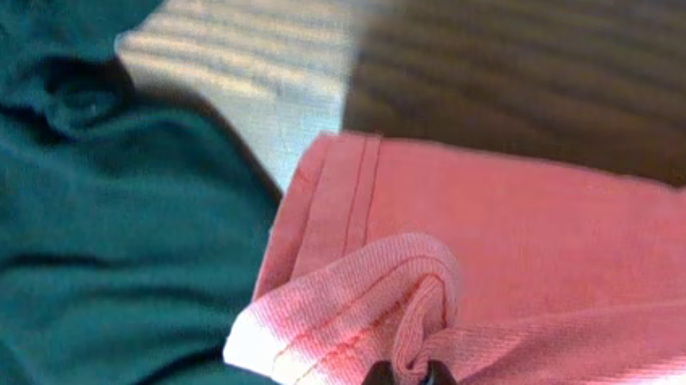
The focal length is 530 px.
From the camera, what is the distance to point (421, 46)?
243mm

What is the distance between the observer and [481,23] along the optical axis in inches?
9.22

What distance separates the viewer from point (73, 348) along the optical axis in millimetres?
330

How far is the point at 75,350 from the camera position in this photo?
331 millimetres

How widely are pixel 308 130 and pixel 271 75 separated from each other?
3.2 centimetres

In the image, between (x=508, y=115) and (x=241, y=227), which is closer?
(x=508, y=115)

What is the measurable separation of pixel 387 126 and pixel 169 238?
13.5cm

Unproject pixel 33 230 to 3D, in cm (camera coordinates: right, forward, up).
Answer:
(-16.8, 30.9, -2.1)

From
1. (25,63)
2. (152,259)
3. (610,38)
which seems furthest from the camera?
(152,259)

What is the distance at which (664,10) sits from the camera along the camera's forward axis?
21.5cm

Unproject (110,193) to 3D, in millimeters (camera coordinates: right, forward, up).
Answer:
(-120, 293, -1)

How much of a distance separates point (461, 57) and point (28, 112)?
0.208m

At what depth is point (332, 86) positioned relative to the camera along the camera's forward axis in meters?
0.258

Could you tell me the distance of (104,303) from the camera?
31.7cm

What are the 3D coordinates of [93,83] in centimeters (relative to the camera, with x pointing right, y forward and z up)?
(-11.8, 26.7, 5.2)

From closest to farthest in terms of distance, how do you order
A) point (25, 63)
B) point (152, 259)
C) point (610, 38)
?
point (610, 38) < point (25, 63) < point (152, 259)

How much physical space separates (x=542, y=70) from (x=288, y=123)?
12.6 cm

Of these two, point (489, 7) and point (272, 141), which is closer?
point (489, 7)

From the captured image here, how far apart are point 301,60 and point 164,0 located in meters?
0.070

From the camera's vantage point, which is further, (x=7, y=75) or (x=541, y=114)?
(x=7, y=75)

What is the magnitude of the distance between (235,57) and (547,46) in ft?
0.487

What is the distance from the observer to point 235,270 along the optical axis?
0.298m

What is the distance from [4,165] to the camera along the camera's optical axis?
0.298 m
